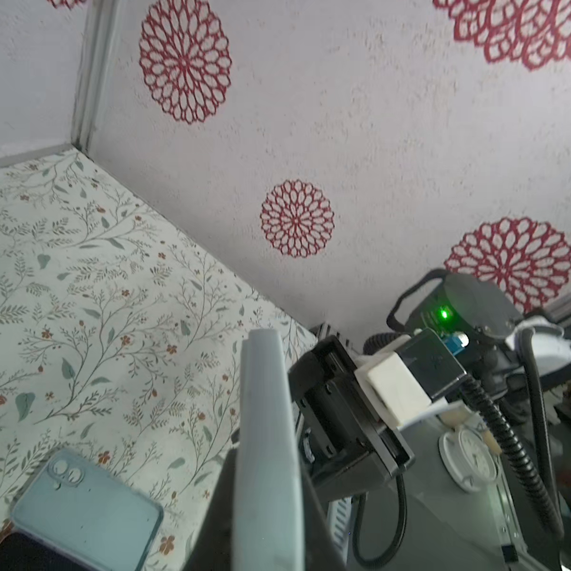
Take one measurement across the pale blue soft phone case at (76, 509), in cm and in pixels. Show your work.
Real size ≈ 15.0 cm
Edge pixels: (31, 482), (148, 551)
Apparent size = √((148 - 31)² + (551 - 482)²) = 136 px
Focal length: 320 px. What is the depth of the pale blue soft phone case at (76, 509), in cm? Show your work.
Depth = focal length × real size / apparent size = 320 × 15.0 / 136 = 35.3 cm
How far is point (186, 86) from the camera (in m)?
0.668
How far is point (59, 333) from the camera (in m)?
0.470
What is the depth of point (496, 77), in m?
0.501
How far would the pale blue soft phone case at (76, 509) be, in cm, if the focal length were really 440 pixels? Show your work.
Depth = focal length × real size / apparent size = 440 × 15.0 / 136 = 48.5 cm
